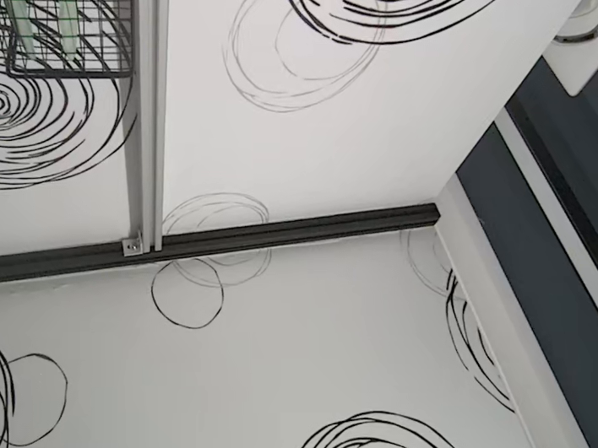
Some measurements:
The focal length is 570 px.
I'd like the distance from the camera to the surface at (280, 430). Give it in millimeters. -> 804
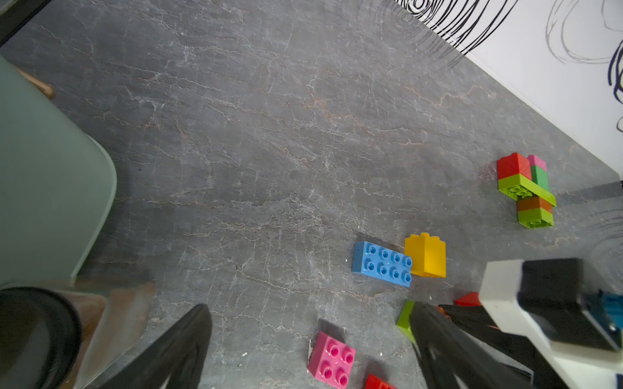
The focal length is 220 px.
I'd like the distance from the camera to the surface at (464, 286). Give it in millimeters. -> 296
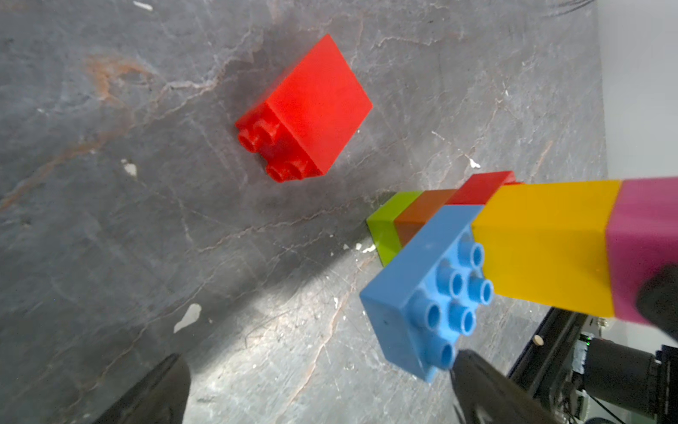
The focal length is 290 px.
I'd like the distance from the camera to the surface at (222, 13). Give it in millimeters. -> 111
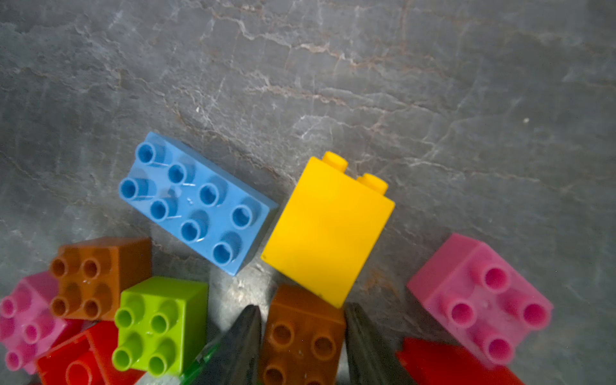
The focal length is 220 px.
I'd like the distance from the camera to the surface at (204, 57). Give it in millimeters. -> 112
